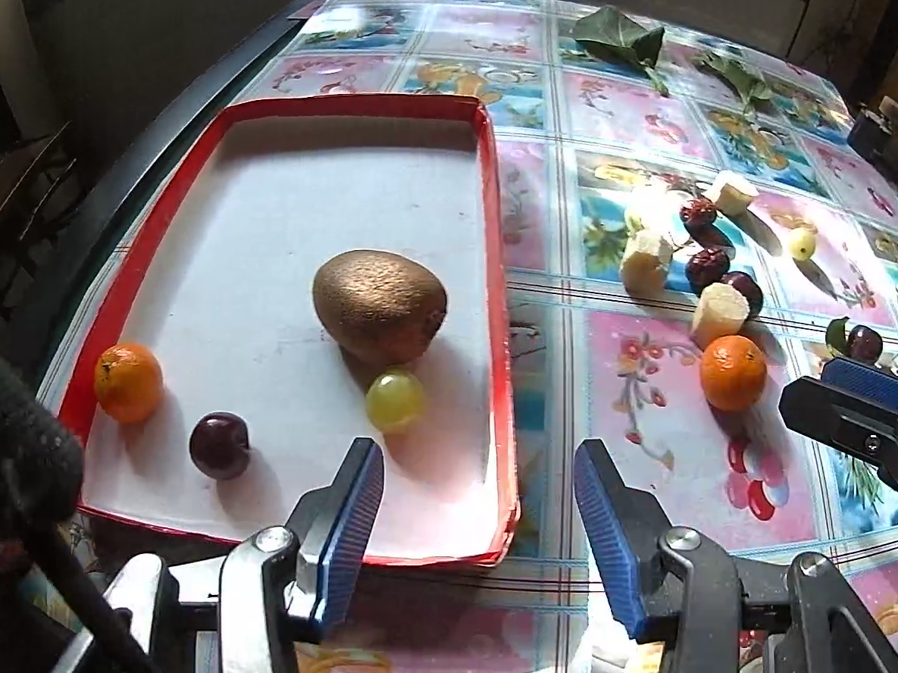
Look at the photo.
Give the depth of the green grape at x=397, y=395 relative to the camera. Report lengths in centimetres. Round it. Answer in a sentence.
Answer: From the viewpoint of this photo, the green grape at x=397, y=395 is 18 centimetres away.
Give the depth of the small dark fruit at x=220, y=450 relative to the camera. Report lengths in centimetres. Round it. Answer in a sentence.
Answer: From the viewpoint of this photo, the small dark fruit at x=220, y=450 is 16 centimetres away.
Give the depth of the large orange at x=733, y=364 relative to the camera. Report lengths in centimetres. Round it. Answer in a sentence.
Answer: From the viewpoint of this photo, the large orange at x=733, y=364 is 19 centimetres away.
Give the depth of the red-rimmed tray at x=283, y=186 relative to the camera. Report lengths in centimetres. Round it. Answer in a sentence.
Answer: From the viewpoint of this photo, the red-rimmed tray at x=283, y=186 is 28 centimetres away.
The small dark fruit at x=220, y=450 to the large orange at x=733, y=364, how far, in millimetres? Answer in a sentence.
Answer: The estimated distance from the large orange at x=733, y=364 to the small dark fruit at x=220, y=450 is 224 millimetres.
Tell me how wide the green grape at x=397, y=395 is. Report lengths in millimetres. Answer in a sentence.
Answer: A grasp on the green grape at x=397, y=395 requires a jaw opening of about 25 millimetres.
